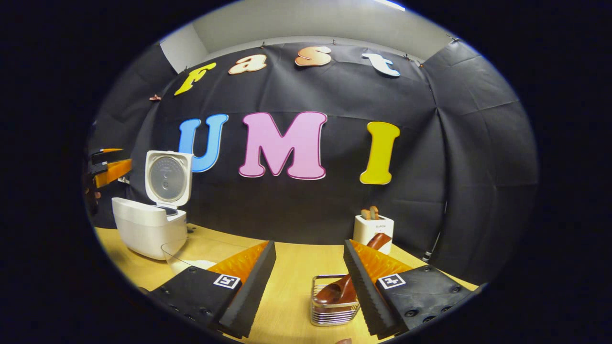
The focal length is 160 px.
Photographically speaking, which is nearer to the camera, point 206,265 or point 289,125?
point 206,265

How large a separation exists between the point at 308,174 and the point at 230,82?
0.693 m

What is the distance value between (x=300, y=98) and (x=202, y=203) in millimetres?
724

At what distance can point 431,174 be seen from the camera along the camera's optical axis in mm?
559

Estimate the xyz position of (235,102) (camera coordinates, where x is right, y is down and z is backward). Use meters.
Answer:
(-0.344, -0.400, -0.582)

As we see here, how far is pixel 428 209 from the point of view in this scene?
0.552m

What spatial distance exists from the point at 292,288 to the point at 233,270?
0.318 meters

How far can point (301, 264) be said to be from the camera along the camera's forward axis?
17.07 inches

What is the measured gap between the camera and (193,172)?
0.575 metres

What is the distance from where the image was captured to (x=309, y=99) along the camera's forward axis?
0.594m

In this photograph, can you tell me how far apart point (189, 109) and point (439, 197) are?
139.3cm

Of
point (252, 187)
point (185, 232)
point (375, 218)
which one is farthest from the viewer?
point (252, 187)

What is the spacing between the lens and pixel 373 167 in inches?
23.24

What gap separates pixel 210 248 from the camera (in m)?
0.444

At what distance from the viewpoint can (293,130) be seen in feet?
1.907

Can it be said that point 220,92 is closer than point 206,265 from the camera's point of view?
No

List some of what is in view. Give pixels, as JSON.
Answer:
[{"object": "holder", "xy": [333, 309]}]

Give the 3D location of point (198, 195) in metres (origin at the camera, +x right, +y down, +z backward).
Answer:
(-0.533, 0.102, -0.600)
